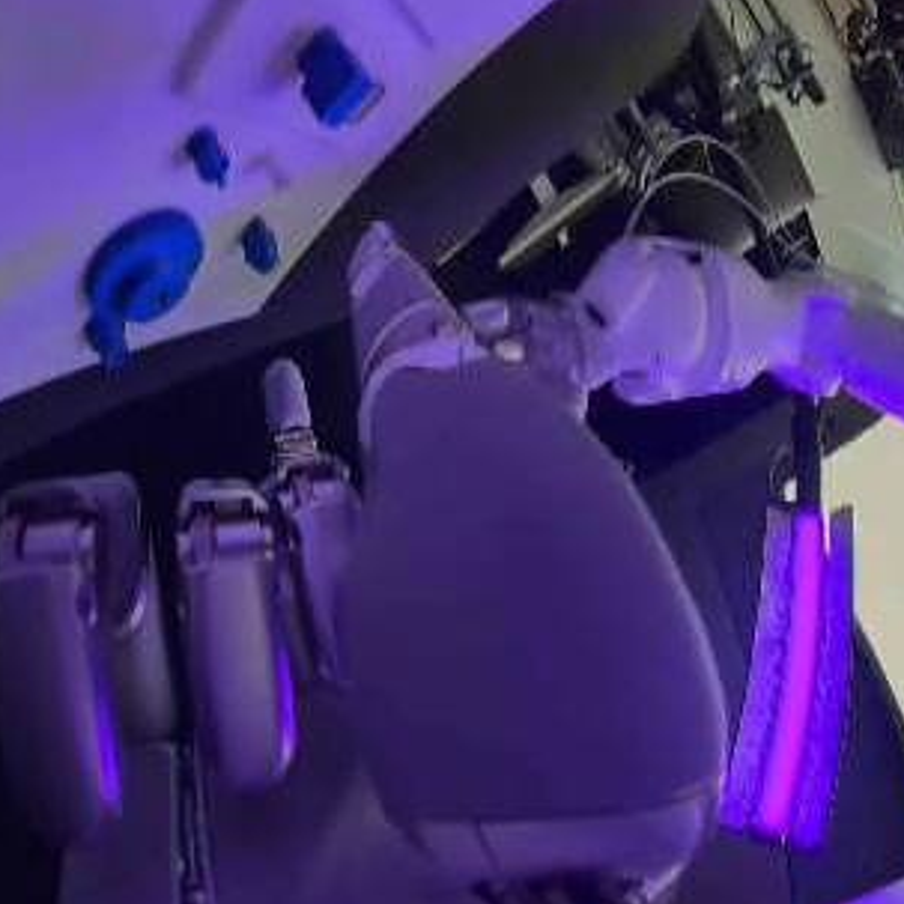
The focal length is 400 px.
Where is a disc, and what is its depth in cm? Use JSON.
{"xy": [141, 272], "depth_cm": 15.8}
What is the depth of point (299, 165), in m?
0.201
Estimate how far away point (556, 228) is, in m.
1.446
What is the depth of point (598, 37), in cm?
24.1
